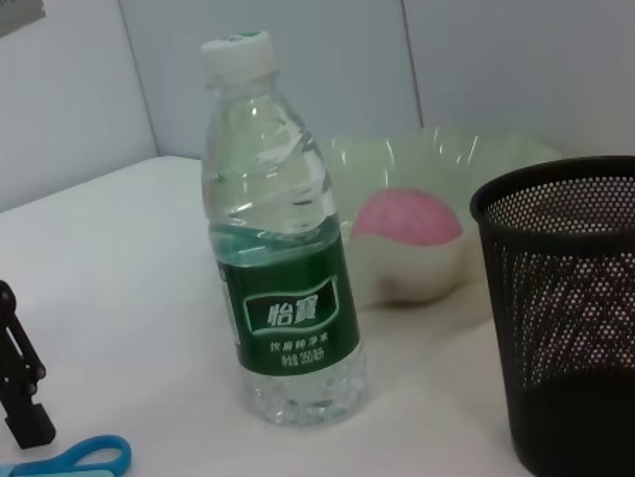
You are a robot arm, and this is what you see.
1. Tell me how wide the bottle is. (Unit: cm) Roughly is fine. Tell me briefly.
6 cm, roughly.
2. The bottle vs the pen holder, which is nearer the lens? Tell me briefly.
the pen holder
3. Before I go further, how long is the bottle? (Unit: cm) Roughly is fine. Tell me briefly.
18 cm end to end.
